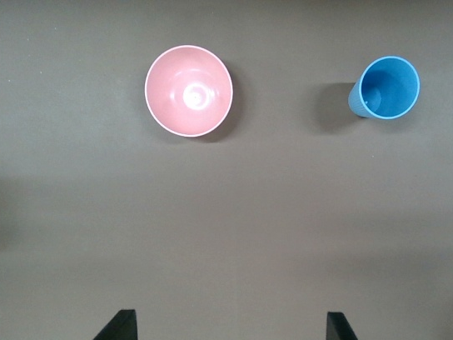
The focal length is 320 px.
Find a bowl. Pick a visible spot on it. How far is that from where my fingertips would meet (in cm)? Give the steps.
Where the fingertips would meet: pixel (234, 318), depth ≈ 16.4 cm
Bowl: pixel (188, 83), depth ≈ 53.1 cm
Forward = object depth - fingertip depth = 53.1 - 16.4 = 36.7 cm
Right of the fingertips ≈ -10.1 cm
Down from the fingertips ≈ -25.4 cm
Distance = sqrt(forward^2 + right^2 + down^2) = sqrt(36.7^2 + (-10.1)^2 + (-25.4)^2) = 45.8 cm
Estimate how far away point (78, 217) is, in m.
0.577
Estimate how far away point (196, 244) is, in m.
0.579
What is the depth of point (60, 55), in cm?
53.7
